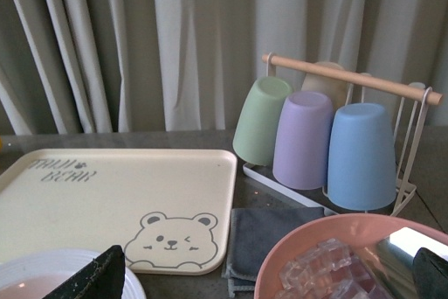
Laterally, the plate @ (14, 284) lies away from the gripper tips by 24.0 cm left.
The forward offset of the plate @ (14, 284) from the gripper's fingertips along the approach axis is 17.5 cm.
